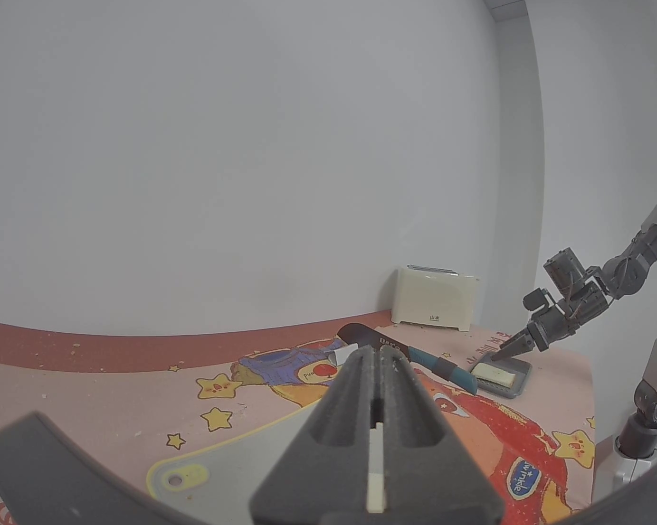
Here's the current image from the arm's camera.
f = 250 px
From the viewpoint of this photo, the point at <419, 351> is 0.378 m away.
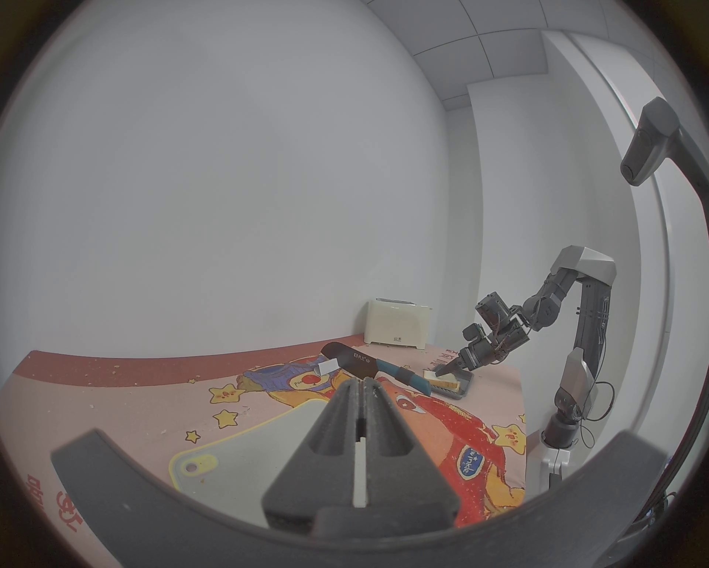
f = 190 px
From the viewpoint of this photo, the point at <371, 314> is 0.675 m away.
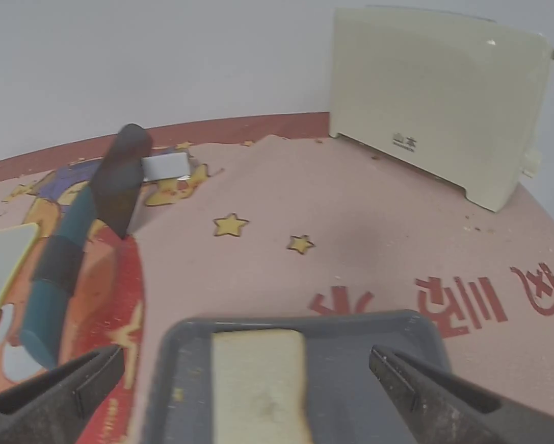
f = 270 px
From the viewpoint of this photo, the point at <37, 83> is 0.340 m away.
